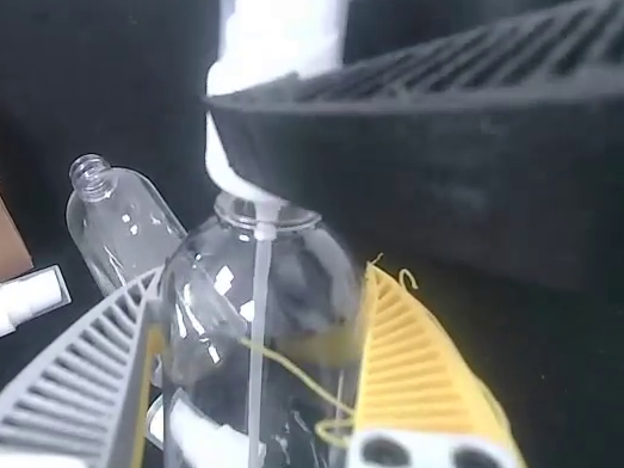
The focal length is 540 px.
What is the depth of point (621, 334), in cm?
23.1
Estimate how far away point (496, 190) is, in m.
0.061
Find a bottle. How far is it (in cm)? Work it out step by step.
Location: (124, 228)
Opposite edges: (72, 237), (156, 191)
Apparent size = √((156 − 72)² + (237 − 191)²) = 96 px
Actual size ≈ 4.7 cm
Depth = focal length × actual size / apparent size = 540 × 4.7 / 96 = 26.4 cm
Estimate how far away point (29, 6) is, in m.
0.449
